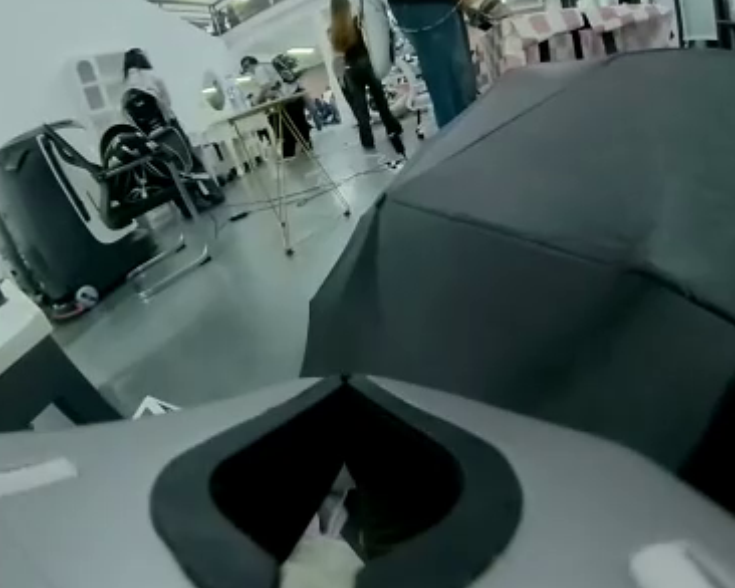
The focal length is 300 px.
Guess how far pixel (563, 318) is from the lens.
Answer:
Around 196 millimetres.
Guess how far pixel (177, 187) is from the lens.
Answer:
Around 1322 millimetres.
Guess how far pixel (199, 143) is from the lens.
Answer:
Around 3136 millimetres.
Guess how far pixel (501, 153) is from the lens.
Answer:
Around 292 millimetres.
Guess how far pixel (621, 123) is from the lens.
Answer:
Around 196 millimetres.
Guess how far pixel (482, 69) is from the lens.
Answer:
Around 1312 millimetres.
